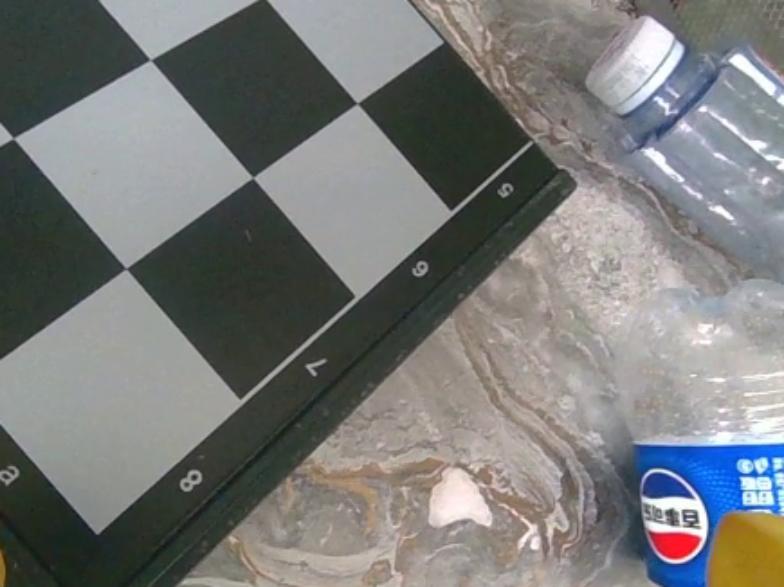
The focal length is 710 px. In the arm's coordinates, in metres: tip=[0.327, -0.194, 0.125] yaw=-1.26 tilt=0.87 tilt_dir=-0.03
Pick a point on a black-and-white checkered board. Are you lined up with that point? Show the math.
Black-and-white checkered board: at (118, 164)
Going straight down, the gripper lands at: (203, 554)
Gap right in the image ≈ -0.035 m
Gap up in the image ≈ 0.087 m
Image right, in the arm's axes = (cos(yaw), sin(yaw)) = (cos(-1.26), sin(-1.26)) = (0.306, -0.952)
Image up, in the arm's axes = (-sin(yaw), cos(yaw)) = (0.952, 0.306)
Move = gap right · image right + gap up · image up = -0.035 · (0.306, -0.952) + 0.087 · (0.952, 0.306) = (0.072, 0.060) m
Target = tip + move = (0.327, -0.194) + (0.072, 0.060) = (0.399, -0.134) m
Length of the move = √(0.072² + 0.060²) = 0.094 m
Lined up (within 0.02 m)? 0.094 ≥ 0.02, so no
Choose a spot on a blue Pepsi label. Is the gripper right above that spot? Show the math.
Blue Pepsi label: at (738, 472)
Going straight down, the gripper lands at: (203, 554)
Gap right in the image ≈ 0.133 m
Gap up in the image ≈ 0.021 m
Image right, in the arm's axes = (cos(yaw), sin(yaw)) = (cos(-1.26), sin(-1.26)) = (0.306, -0.952)
Image up, in the arm's axes = (-sin(yaw), cos(yaw)) = (0.952, 0.306)
Move = gap right · image right + gap up · image up = 0.133 · (0.306, -0.952) + 0.021 · (0.952, 0.306) = (0.061, -0.120) m
Target = tip + move = (0.327, -0.194) + (0.061, -0.120) = (0.388, -0.314) m
Length of the move = √(0.061² + (-0.120)²) = 0.135 m
Lined up (within 0.02 m)? 0.135 ≥ 0.02, so no
